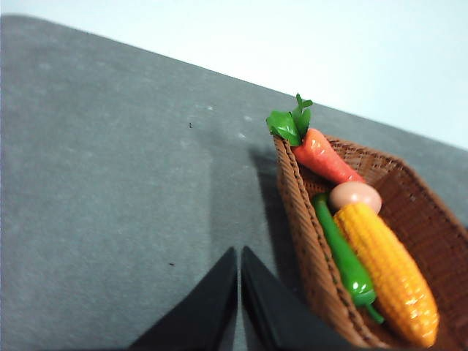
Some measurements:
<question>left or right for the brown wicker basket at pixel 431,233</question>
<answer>right</answer>
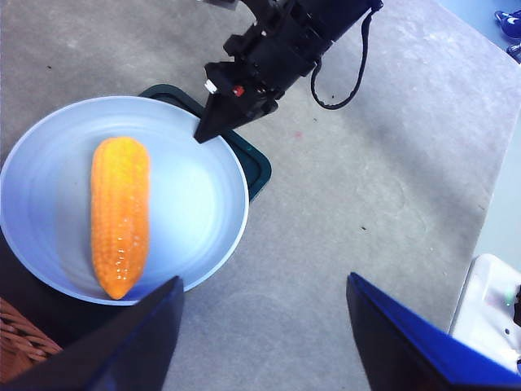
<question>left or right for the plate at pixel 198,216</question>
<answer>left</answer>
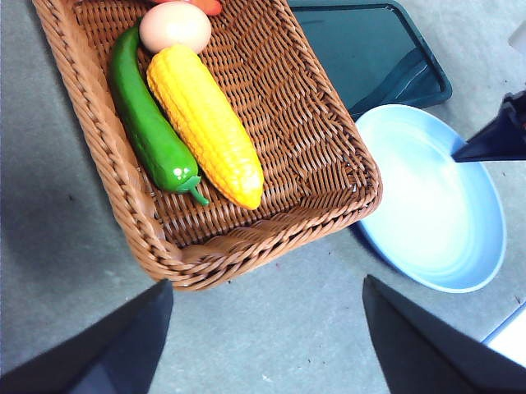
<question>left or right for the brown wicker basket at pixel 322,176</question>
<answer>right</answer>
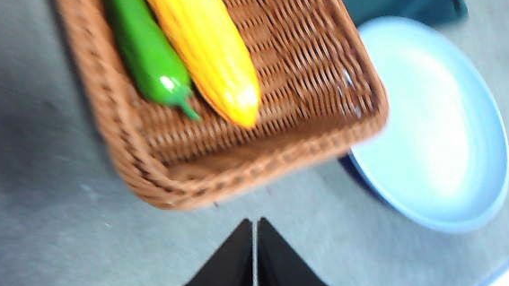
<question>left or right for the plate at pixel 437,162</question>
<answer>right</answer>
